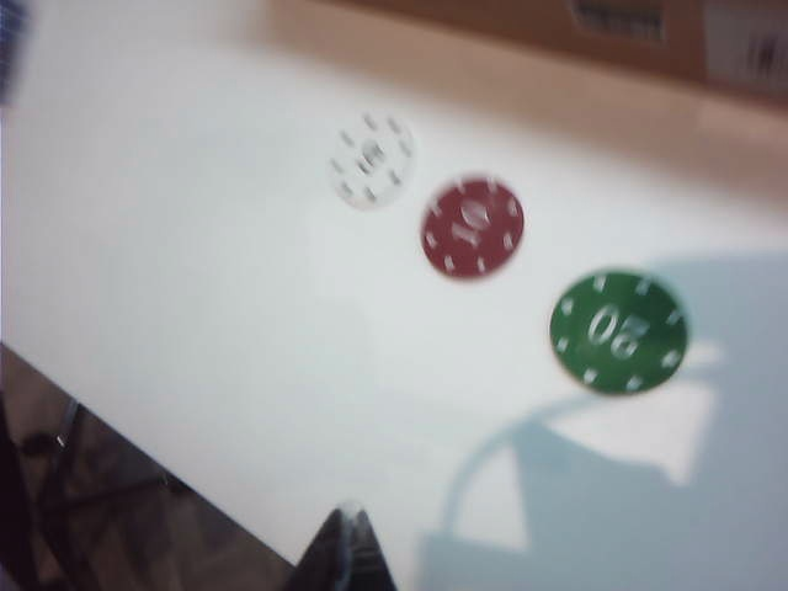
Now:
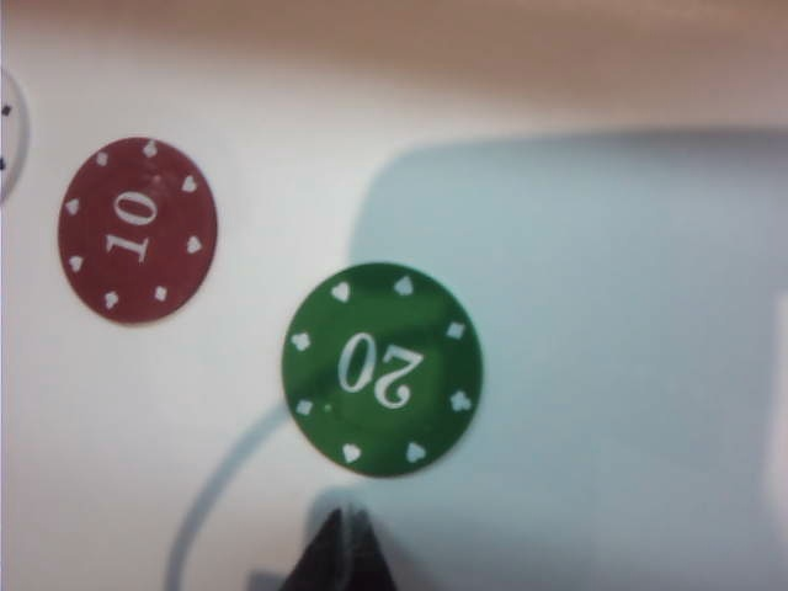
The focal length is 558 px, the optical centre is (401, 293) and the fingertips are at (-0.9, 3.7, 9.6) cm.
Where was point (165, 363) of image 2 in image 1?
[473, 305]
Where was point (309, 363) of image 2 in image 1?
[570, 322]
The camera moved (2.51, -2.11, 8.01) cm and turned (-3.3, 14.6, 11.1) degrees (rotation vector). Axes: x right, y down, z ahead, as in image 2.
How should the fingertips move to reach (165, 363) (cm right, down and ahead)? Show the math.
In image 1: (473, 305)
Lens distortion: small
Without the rotation = (473, 305) rotated by (3.3, -14.6, -11.1) degrees = (329, 273)
Shift in x = 329 - 165 = 164 px
Pixels from centre = 329 - 401 = -72 px
Depth = (focal length * move right - pixels from centre * move ahead) / shift = (558 * 2.51 - (-72) * 8.01) / 164 = (1400.58 - (-576.72)) / 164 = 1977.3 / 164 = 12.1 cm
Right of the camera = (x - centre x) * depth / focal length = (165 - 401) * 12.1 / 558 = -5.1 cm
Down from the camera = (y - centre y) * depth / focal length = (363 - 293) * 12.1 / 558 = 1.5 cm
From the fingertips = (right, down, depth) - fingertips = (-5.1, 1.5, 12.1) - (-0.9, 3.7, 9.6) = (-4.2, -2.2, 2.5) cm
Between the fingers? no
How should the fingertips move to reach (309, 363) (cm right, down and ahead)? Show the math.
In image 1: (570, 322)
Lens distortion: small
Without the rotation = (570, 322) rotated by (3.3, -14.6, -11.1) degrees = (423, 271)
Shift in x = 423 - 309 = 114 px
Pixels from centre = 423 - 401 = 22 px
Depth = (focal length * move right - pixels from centre * move ahead) / shift = (558 * 2.51 - 22 * 8.01) / 114 = (1400.58 - 176.22) / 114 = 1224.36 / 114 = 10.7 cm
Right of the camera = (x - centre x) * depth / focal length = (309 - 401) * 10.7 / 558 = -1.8 cm
Down from the camera = (y - centre y) * depth / focal length = (363 - 293) * 10.7 / 558 = 1.3 cm
From the fingertips = (right, down, depth) - fingertips = (-1.8, 1.3, 10.7) - (-0.9, 3.7, 9.6) = (-0.9, -2.4, 1.1) cm
Between the fingers? no
